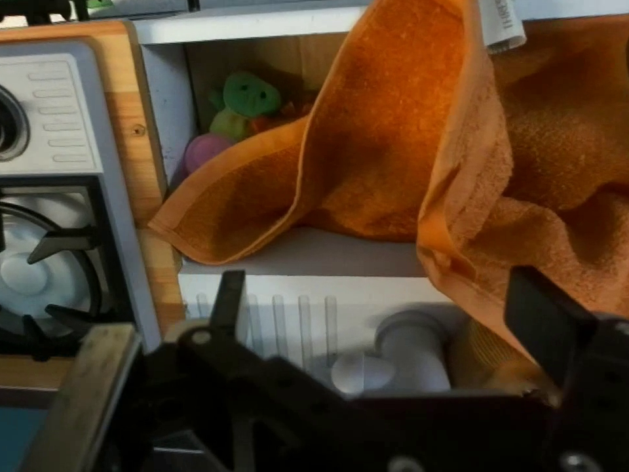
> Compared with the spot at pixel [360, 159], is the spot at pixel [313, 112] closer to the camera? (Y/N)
Y.
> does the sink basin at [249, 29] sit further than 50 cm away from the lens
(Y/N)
N.
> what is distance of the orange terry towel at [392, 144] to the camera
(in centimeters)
33.1 cm.
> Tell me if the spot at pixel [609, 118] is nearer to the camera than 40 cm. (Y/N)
Y.
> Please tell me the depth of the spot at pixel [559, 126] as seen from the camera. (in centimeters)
30.9 cm.
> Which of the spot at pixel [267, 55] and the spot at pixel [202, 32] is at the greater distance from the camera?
The spot at pixel [267, 55].
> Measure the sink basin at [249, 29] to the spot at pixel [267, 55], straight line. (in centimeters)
7.1 cm.
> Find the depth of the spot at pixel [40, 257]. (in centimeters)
30.5 cm.
